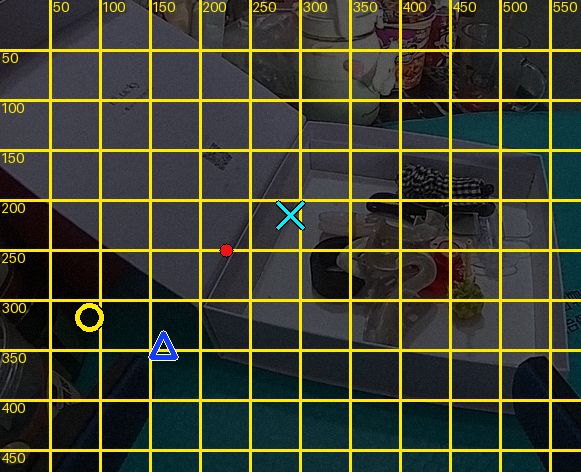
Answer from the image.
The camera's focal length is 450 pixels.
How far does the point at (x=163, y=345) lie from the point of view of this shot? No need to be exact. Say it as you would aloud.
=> Three hundred seventeen millimetres.
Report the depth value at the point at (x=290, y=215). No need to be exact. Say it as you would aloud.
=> Three hundred ninety-eight millimetres.
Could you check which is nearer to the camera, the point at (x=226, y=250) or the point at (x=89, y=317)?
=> The point at (x=226, y=250).
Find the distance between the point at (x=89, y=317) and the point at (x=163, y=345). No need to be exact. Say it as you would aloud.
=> Seventy-seven millimetres.
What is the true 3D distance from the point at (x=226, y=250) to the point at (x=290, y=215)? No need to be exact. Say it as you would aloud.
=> One hundred sixteen millimetres.
